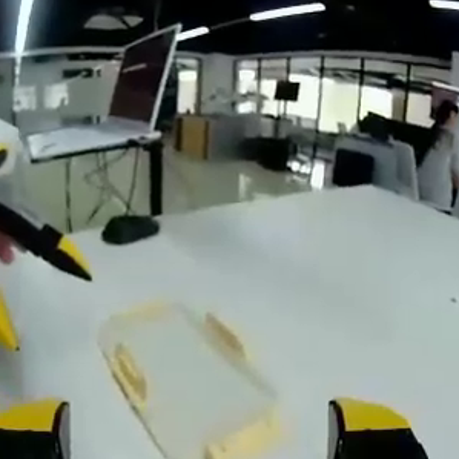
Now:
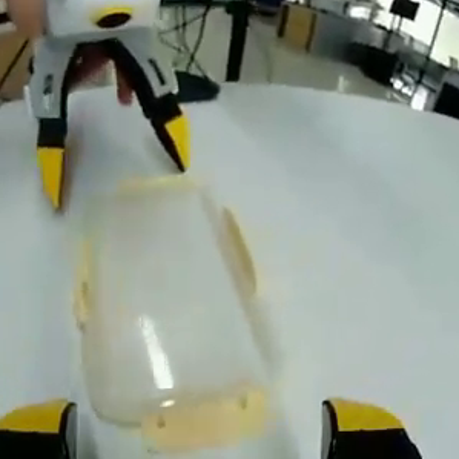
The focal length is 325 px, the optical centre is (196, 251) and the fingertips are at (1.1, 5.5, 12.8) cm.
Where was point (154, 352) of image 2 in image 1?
[194, 411]
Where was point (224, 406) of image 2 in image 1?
[256, 429]
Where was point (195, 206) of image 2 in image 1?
[179, 318]
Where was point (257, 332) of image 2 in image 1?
[256, 383]
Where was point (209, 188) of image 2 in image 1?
[183, 303]
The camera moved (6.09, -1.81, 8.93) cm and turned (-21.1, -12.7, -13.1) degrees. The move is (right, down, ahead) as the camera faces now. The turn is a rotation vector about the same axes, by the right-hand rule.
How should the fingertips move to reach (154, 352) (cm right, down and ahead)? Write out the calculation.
Match in image 1: (194, 411)
Lens distortion: noticeable, but triangulation still works here
Without the rotation = (194, 411) rotated by (21.1, 12.7, 13.1) degrees = (243, 285)
Parallax in x = 243 - 154 = 89 px
Pixels from centre = 243 - 196 = 47 px
Depth = (focal length * move right - pixels from centre * move ahead) / parallax = (325 * 6.09 - 47 * 8.93) / 89 = (1979.25 - 419.71) / 89 = 1559.54 / 89 = 17.5 cm
Right of the camera ≈ -2.4 cm
Down from the camera ≈ 5.7 cm
Offset = (right, down, depth) - fingertips = (-2.4, 5.7, 17.5) - (1.1, 5.5, 12.8) = (-3.5, 0.2, 4.7) cm
Is that point where the fingertips would close? no
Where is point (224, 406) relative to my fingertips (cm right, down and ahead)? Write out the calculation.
Match in image 1: (256, 429)
Lens distortion: too large to triangulate
Depth by eye ≈ 16.0 cm
Right of the camera ≈ 1.5 cm
Down from the camera ≈ 8.4 cm
Offset = (right, down, depth) - fingertips = (1.5, 8.4, 16.0) - (1.1, 5.5, 12.8) = (0.4, 2.9, 3.2) cm
Is that point where the fingertips would close? no
